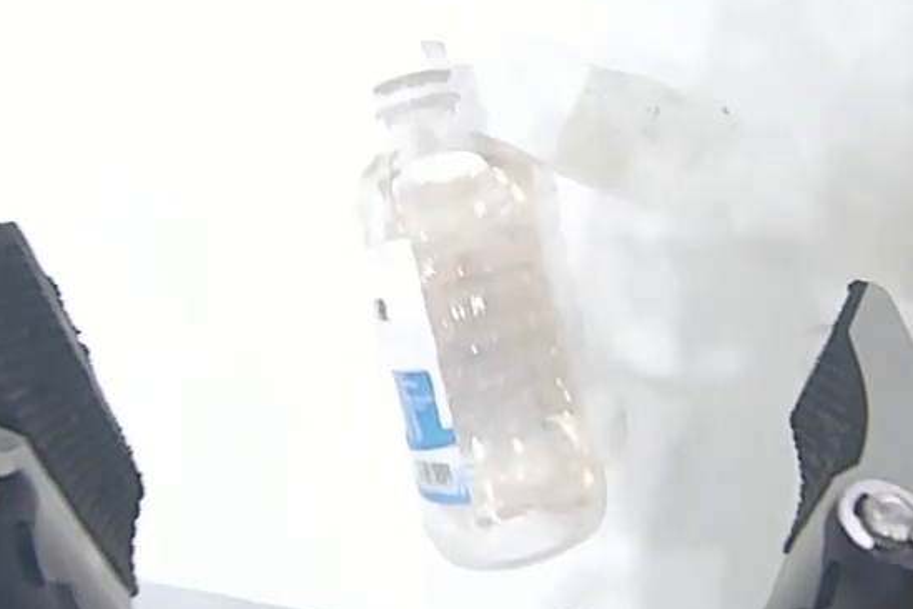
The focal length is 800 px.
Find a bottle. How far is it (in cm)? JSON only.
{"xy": [469, 308], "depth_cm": 26.3}
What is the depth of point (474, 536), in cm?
26.3
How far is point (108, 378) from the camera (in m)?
0.350
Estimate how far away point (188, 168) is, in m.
0.337
